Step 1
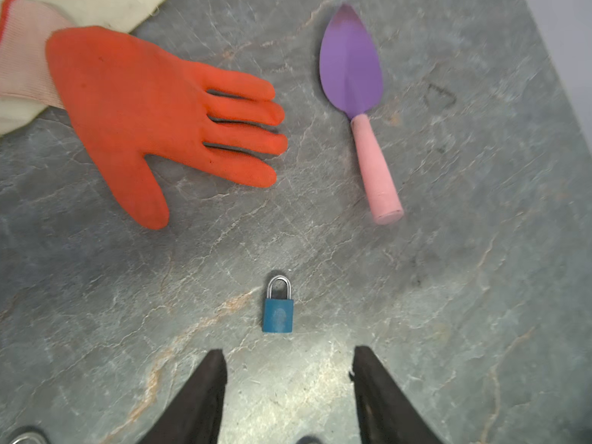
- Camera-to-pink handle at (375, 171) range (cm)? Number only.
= 23.1
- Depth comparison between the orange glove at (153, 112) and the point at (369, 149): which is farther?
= point at (369, 149)
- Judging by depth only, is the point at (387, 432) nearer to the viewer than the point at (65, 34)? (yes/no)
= Yes
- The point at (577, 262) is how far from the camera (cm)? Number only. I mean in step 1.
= 33.7
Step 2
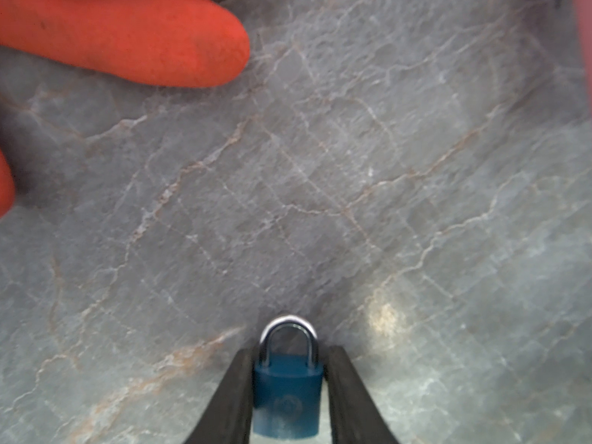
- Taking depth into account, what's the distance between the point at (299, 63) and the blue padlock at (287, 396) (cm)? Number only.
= 10.3
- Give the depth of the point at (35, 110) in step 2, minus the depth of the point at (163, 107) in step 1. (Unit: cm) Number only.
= -10.5
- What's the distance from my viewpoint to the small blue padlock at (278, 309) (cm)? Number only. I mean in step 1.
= 20.6
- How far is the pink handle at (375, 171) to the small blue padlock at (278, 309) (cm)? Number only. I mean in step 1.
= 14.0
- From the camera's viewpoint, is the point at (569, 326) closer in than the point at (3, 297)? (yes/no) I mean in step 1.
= No
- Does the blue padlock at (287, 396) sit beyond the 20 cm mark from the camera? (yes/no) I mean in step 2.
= No
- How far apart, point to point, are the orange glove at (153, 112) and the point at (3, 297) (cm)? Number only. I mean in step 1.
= 15.4
